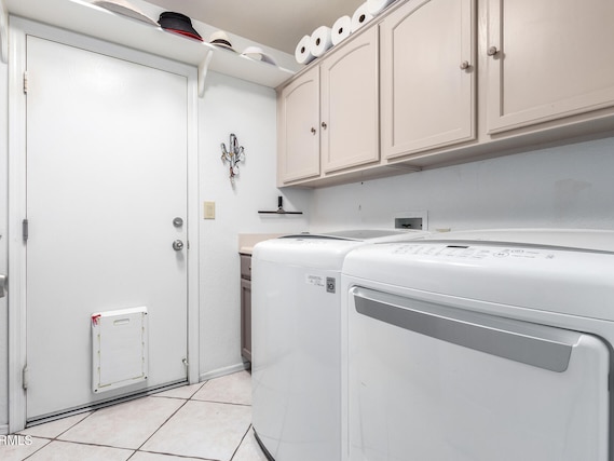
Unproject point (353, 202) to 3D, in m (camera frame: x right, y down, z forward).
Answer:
(0.32, -0.19, 2.13)

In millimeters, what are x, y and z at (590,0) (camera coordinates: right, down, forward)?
(827, -670, 913)

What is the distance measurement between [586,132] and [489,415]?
109 cm

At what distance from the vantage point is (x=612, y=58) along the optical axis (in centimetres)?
89

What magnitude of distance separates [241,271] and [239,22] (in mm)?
1641

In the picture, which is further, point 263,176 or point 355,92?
point 263,176

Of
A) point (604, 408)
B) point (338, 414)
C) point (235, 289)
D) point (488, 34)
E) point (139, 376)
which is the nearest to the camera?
point (604, 408)

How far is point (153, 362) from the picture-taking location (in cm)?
181

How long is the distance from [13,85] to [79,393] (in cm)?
158

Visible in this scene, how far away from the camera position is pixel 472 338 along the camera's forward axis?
1.95 ft

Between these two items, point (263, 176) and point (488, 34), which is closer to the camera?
point (488, 34)

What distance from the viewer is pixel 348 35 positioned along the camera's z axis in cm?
168

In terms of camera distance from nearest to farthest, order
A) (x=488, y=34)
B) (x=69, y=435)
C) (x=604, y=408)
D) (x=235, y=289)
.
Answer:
(x=604, y=408) < (x=488, y=34) < (x=69, y=435) < (x=235, y=289)

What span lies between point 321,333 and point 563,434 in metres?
0.61

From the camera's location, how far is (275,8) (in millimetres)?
1858

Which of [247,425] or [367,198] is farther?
[367,198]

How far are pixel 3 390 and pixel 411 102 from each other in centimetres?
233

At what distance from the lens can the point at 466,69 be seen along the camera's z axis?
119 cm

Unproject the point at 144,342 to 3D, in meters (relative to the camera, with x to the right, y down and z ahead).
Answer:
(-0.93, 0.64, 1.73)

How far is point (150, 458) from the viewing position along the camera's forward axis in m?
1.28

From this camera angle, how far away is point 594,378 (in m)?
0.46

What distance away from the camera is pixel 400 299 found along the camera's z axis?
2.41ft

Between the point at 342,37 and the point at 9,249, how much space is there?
202 centimetres
